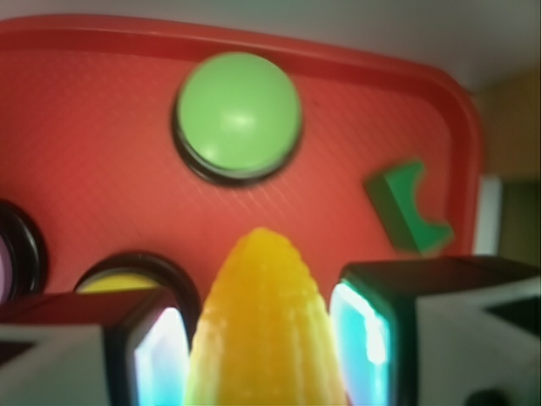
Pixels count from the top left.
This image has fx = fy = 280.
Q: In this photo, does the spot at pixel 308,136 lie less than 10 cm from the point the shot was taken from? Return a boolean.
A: false
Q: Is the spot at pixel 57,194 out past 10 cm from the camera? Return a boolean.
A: true
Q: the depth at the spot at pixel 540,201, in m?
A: 0.196 m
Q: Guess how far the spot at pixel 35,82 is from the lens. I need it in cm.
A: 17.3 cm
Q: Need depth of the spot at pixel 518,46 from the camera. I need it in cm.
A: 15.5 cm
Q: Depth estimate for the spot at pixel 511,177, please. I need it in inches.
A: 7.4 in
